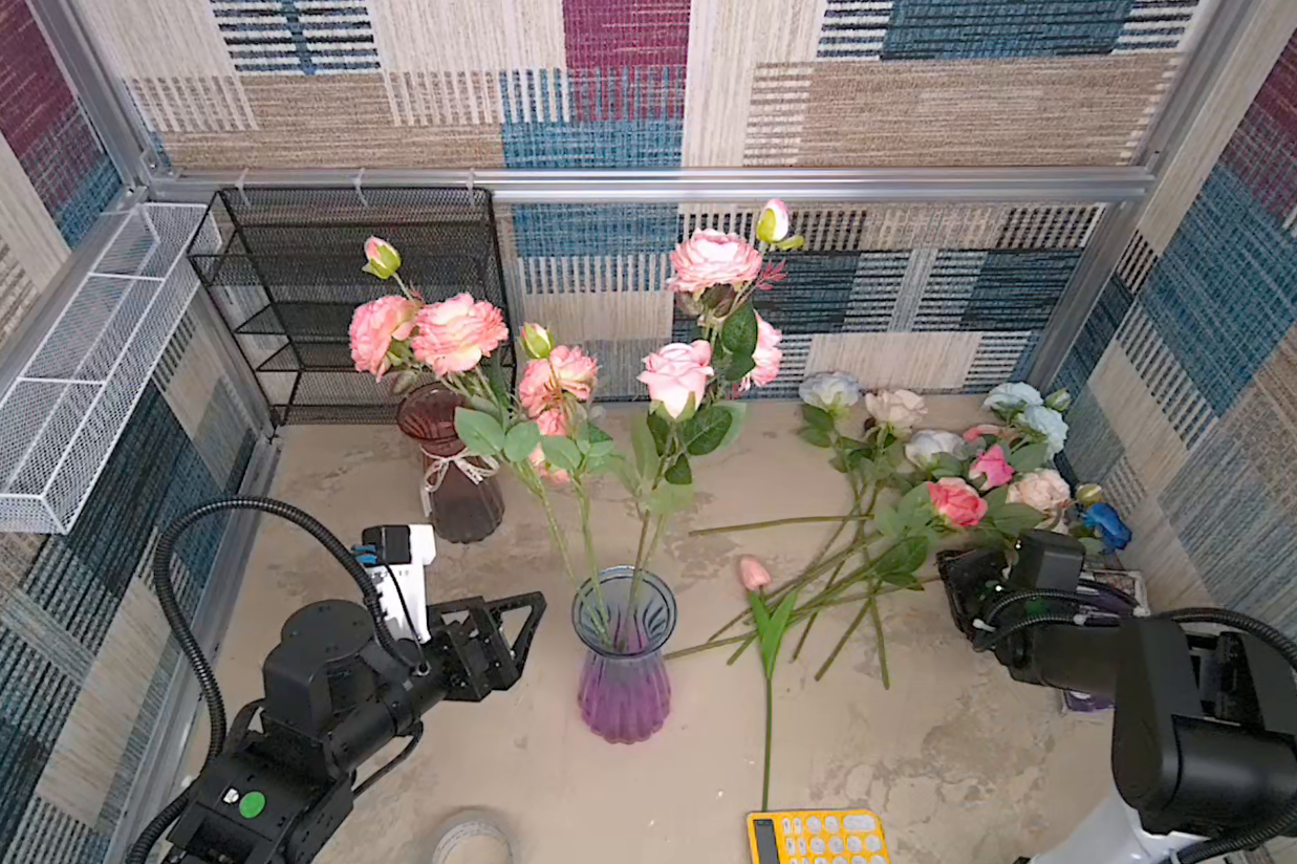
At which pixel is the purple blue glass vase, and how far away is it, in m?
(629, 613), 0.801 m
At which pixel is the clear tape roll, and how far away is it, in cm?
(475, 858), 81.7 cm
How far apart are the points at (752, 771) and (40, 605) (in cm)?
74.7
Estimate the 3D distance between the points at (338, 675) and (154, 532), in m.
0.62
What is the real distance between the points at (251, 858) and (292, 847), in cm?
2.3
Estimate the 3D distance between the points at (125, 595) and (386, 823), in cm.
40.0
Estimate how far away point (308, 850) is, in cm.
48.8
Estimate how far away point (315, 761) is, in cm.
51.0
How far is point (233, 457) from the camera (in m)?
1.18
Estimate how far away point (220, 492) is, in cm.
113.8
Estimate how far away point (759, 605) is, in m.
0.98
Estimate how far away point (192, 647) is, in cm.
55.0
